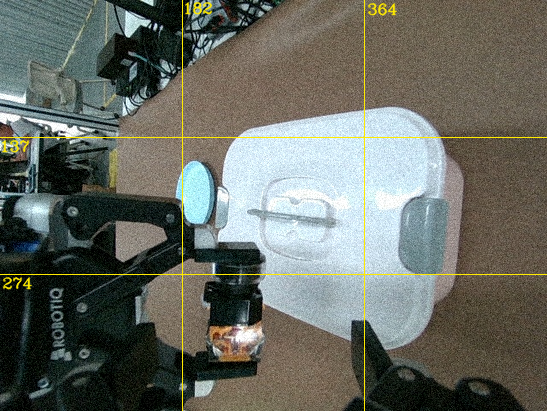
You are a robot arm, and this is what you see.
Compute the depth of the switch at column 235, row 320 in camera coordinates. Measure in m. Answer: About 0.21m.
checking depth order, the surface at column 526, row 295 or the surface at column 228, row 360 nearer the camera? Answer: The surface at column 228, row 360.
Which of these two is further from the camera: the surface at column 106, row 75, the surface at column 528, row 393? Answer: The surface at column 106, row 75.
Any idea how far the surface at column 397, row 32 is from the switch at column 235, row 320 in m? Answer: About 0.47m.
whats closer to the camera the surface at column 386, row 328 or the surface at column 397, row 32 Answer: The surface at column 386, row 328.
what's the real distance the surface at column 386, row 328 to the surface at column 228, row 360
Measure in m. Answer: About 0.17m.
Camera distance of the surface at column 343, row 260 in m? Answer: About 0.35m.
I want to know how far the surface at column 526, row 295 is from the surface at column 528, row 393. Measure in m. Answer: About 0.10m.
